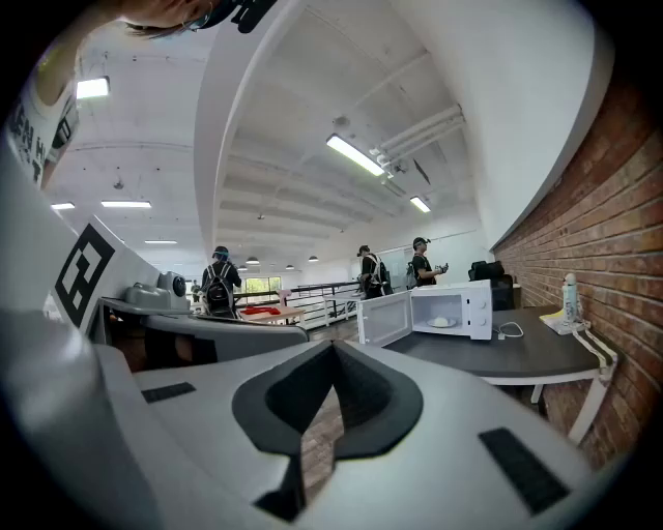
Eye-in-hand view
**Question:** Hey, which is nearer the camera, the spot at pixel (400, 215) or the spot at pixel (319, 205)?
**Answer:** spot at pixel (319, 205)

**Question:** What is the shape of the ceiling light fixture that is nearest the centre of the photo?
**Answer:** The ceiling light fixture is a long, narrow rectangle.

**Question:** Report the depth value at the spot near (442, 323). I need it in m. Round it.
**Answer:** 0.7

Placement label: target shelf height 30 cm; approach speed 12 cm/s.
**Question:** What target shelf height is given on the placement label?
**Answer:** The target shelf height given on the label is 30 cm.

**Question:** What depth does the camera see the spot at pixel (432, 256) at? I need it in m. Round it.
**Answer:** 4.7

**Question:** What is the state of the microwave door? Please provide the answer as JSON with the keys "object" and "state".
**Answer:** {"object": "microwave door", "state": "open"}

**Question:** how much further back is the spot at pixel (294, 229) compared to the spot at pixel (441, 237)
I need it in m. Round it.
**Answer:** 1.2

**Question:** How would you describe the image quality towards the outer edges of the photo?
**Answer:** Dark, blurred and distorted by a fisheye lens

